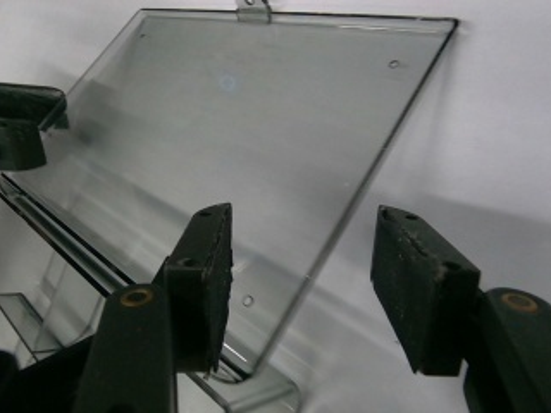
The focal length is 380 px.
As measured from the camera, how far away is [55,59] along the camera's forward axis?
0.28 m

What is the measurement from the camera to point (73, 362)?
2.18 inches

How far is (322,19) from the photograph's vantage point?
0.497 ft

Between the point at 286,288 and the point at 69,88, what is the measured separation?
22.5 cm

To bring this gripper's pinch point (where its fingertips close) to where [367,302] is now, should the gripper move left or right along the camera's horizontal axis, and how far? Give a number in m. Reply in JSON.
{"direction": "right", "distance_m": 0.023}

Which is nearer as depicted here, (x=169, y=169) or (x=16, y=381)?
(x=16, y=381)

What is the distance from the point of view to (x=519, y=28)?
0.11 metres

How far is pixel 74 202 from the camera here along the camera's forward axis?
8.88 inches

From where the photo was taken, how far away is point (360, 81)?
0.14 m

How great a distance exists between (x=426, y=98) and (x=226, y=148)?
0.274 ft

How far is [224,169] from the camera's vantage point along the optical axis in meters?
0.16

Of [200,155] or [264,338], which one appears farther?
[200,155]

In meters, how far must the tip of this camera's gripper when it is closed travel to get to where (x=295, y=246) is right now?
0.03

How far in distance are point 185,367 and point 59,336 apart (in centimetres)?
17.0

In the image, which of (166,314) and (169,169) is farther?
(169,169)

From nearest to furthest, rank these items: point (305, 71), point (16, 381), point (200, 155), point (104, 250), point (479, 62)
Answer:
point (16, 381) → point (479, 62) → point (305, 71) → point (200, 155) → point (104, 250)

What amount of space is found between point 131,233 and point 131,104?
0.252ft

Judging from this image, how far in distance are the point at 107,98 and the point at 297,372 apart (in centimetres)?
19.4

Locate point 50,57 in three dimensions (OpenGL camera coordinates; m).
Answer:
(-0.177, 0.117, -0.289)

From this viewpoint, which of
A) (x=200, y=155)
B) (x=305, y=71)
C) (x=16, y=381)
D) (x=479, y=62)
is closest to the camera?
(x=16, y=381)

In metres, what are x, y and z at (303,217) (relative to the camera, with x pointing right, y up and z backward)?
(0.010, -0.004, -0.139)

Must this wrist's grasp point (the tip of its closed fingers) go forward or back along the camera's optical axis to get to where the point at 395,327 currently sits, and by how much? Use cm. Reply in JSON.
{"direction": "back", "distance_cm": 3.0}

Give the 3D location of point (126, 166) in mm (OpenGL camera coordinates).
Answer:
(-82, 22, -204)

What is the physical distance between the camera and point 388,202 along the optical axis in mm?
124

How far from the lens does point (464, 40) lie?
0.12m

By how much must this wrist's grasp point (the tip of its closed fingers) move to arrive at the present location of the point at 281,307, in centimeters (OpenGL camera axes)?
(-0.4, -3.0, -2.3)

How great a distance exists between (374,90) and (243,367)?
112 millimetres
